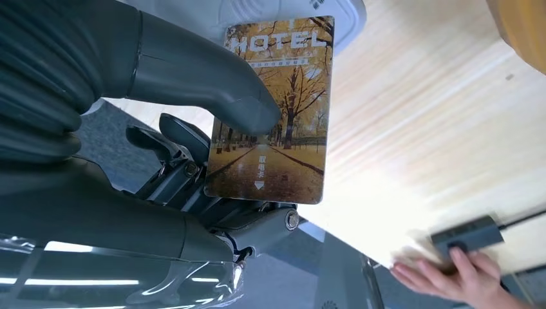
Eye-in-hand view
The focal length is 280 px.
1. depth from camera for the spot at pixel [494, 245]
0.35 m from the camera.
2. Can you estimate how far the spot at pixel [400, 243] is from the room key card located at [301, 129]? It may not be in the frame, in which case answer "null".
About 0.28 m apart.
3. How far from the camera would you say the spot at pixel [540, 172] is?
Roughly 0.26 m.
